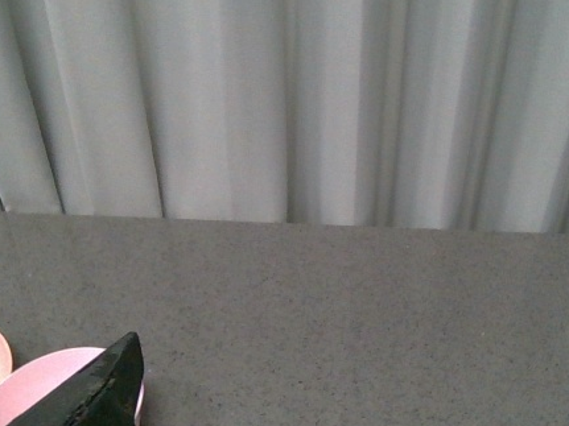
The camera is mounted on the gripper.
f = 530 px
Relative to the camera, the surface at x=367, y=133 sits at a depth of 26.6 inches.
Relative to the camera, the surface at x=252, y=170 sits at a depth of 27.5 inches.
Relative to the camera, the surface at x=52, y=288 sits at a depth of 23.8 inches.
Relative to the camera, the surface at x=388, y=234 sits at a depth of 27.4 inches.
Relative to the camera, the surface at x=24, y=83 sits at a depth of 26.3 inches.
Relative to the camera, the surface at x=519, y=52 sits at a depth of 25.0 inches.
